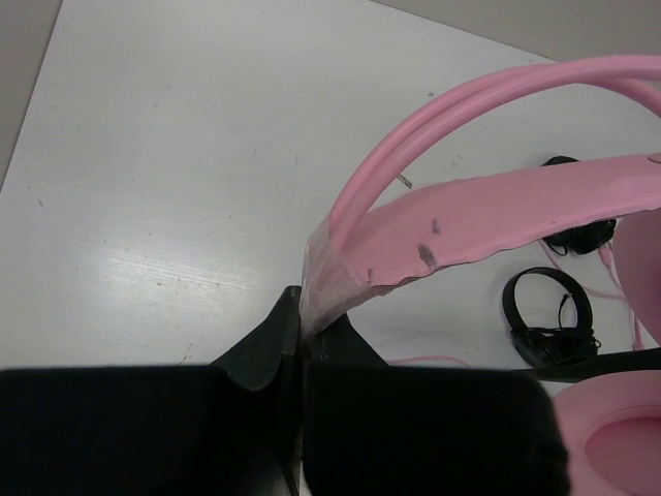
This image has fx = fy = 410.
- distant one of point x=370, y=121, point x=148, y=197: point x=370, y=121
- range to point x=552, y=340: 61 cm
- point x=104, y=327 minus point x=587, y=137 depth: -24 cm
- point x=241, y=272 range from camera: 57 cm
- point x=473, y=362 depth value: 63 cm
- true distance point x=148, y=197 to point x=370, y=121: 36 cm
